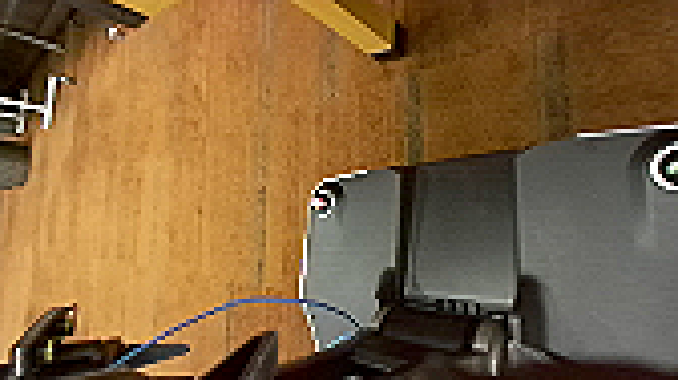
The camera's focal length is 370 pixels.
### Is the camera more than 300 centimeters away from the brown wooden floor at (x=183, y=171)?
no

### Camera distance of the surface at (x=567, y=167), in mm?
480 millimeters

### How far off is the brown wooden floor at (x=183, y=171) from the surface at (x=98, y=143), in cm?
129.4 centimeters

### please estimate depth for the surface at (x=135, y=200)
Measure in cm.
206.0 centimeters

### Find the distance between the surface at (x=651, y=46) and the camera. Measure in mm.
646 millimeters

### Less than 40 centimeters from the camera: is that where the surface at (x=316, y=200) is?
no

